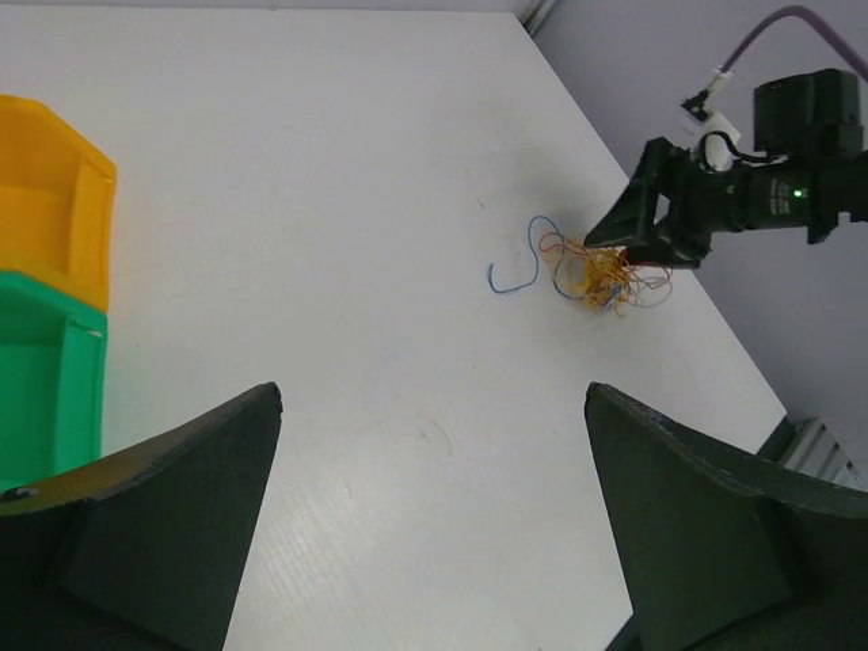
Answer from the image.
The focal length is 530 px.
[request] Relative to the photo, should the green bin at pixel 52,335 be pushed down or up so it arrives at the yellow bin at pixel 58,179?
[1] down
[2] up
[reply] [2]
[request] Would the green bin at pixel 52,335 need to be nudged right or left to be horizontally centred in the image?
[1] right
[2] left
[reply] [1]
[request] Holding the gripper in place, does the yellow bin at pixel 58,179 have to shift left to align with it horizontally?
[1] No
[2] Yes
[reply] [1]
[request] do the fingertips undershoot the green bin at pixel 52,335 when the gripper goes 20 centimeters forward?
[1] Yes
[2] No
[reply] [2]
[request] Picture the gripper moving 40 centimeters forward the way it points: would its fingertips end up short of the yellow bin at pixel 58,179?
[1] No
[2] Yes
[reply] [1]
